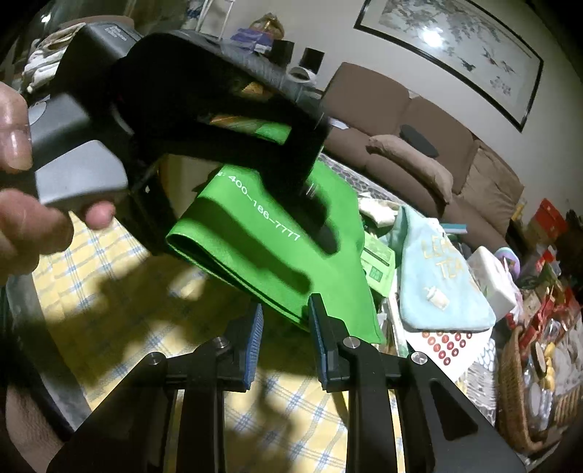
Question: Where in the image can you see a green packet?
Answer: <379, 265>

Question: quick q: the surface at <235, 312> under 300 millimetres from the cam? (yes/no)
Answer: Yes.

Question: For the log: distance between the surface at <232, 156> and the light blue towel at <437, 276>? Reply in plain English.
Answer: The real-world distance between the surface at <232, 156> and the light blue towel at <437, 276> is approximately 270 millimetres.

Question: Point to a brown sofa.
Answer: <419, 145>

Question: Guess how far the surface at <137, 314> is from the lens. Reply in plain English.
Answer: Relative to the camera, the surface at <137, 314> sits at a depth of 182 millimetres.

